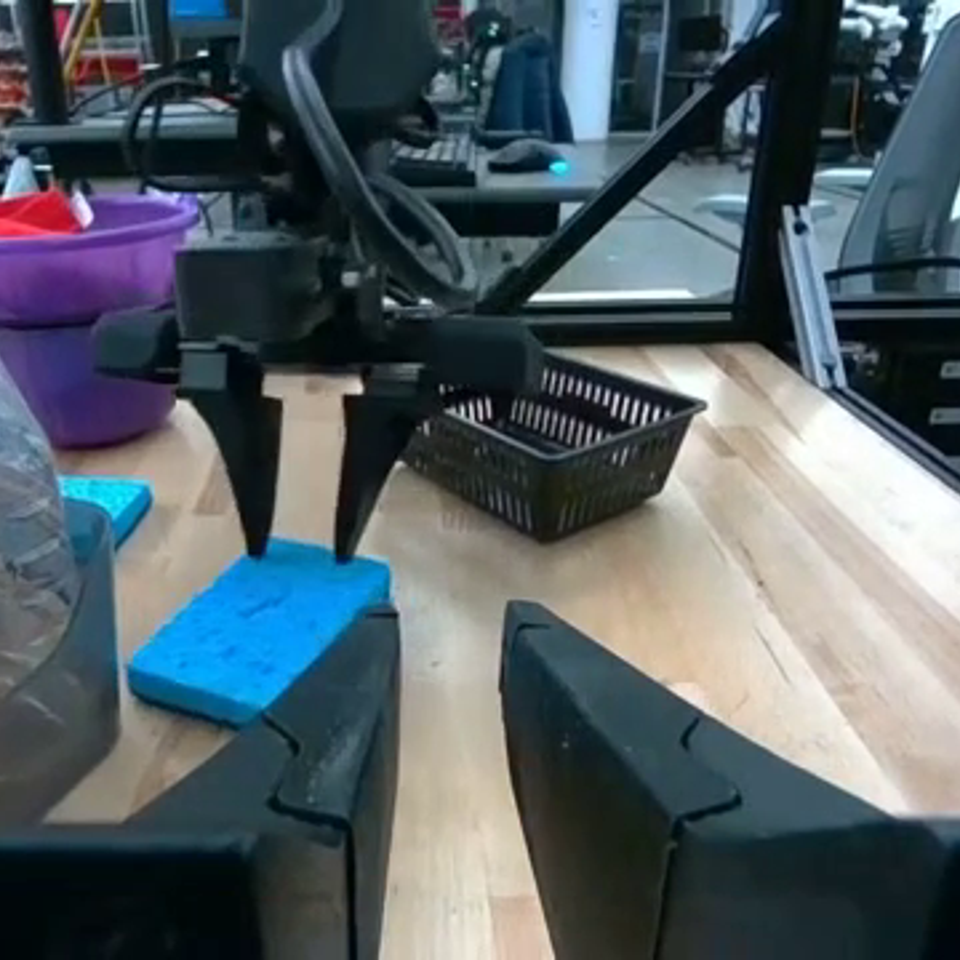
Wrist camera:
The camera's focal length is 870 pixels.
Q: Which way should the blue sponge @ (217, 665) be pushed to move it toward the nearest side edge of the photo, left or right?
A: left
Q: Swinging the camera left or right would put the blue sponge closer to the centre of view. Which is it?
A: left
